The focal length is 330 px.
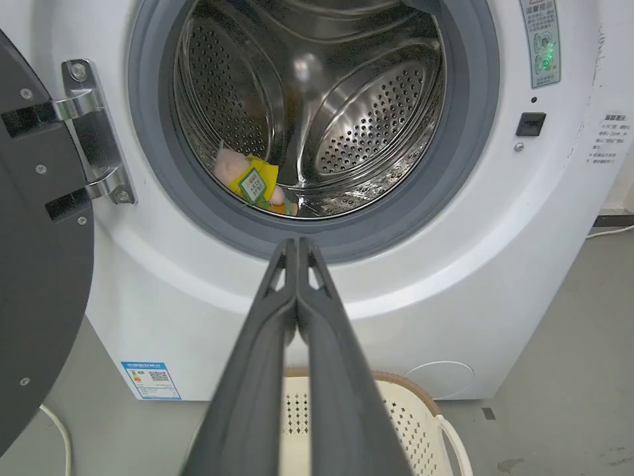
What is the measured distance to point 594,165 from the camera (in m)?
0.307

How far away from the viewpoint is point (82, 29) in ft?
0.818

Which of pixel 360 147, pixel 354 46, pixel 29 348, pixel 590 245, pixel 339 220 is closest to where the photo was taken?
pixel 29 348

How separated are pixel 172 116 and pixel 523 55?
332mm

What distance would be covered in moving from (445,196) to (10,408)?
0.461 metres

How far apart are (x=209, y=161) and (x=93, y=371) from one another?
1.643 ft

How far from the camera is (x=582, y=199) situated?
1.073 ft

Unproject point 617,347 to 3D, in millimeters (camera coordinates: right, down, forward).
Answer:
(609, 222, 658)

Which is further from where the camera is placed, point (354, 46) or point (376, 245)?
point (354, 46)

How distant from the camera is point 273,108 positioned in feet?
2.129

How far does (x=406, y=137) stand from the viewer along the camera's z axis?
2.223 feet

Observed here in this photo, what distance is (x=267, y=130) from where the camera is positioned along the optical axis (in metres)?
0.672

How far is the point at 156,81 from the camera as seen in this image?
0.901 feet

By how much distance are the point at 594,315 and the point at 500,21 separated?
2.446ft

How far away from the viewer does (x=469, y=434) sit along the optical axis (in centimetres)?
53.3

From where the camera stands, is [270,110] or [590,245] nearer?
[270,110]

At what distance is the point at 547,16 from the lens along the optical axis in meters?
0.253

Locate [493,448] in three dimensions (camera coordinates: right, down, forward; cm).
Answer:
(27.8, 33.3, 51.6)

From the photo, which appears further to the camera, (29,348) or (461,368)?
(461,368)

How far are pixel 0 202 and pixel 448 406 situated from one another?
2.168 ft

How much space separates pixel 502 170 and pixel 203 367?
47.2cm

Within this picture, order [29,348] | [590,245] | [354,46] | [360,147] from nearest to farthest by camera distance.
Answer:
[29,348] → [354,46] → [360,147] → [590,245]

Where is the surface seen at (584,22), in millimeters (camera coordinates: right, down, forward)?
(212, -170, 247)
